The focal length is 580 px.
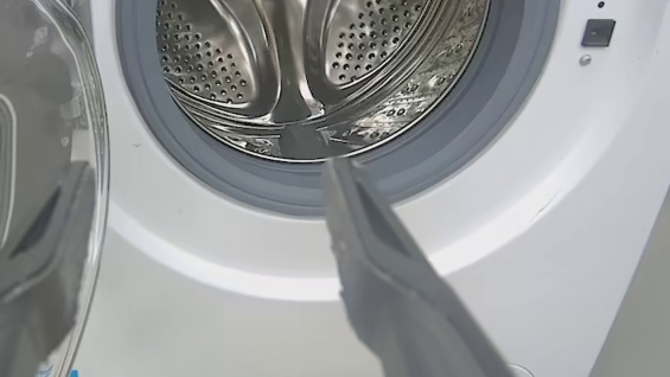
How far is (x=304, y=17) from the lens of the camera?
0.828 m

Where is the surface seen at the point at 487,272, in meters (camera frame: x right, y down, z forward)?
(0.138, 0.076, 0.586)

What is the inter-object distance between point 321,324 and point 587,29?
346mm

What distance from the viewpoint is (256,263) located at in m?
0.548

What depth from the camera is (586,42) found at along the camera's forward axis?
502mm

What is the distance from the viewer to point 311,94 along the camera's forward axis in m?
0.895

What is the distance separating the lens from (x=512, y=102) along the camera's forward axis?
0.519 meters

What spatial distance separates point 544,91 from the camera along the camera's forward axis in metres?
0.521

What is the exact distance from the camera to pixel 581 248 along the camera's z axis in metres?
0.592

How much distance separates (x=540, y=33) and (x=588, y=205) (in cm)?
16.7

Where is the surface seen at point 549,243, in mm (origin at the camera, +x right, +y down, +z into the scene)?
(191, 49, 582)

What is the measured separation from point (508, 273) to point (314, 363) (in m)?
0.206

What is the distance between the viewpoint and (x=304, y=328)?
1.911ft

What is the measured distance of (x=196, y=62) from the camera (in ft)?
2.671

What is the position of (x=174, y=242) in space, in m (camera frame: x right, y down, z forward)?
(-0.145, 0.050, 0.521)

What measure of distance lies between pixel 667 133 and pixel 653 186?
5.3 cm
